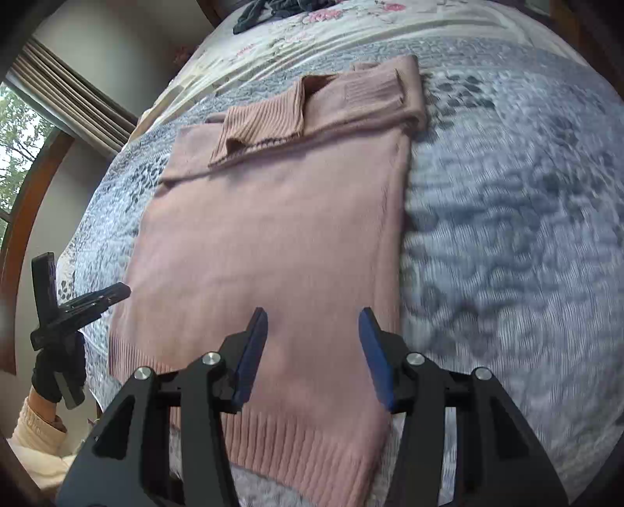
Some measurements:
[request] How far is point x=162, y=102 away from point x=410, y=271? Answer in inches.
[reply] 39.8 inches
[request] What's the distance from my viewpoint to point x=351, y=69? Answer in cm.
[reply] 28.5 centimeters
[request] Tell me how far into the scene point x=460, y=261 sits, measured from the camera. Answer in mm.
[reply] 150 millimeters
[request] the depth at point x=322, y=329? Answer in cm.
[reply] 17.4 centimeters
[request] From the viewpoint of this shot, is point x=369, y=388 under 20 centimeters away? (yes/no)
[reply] yes
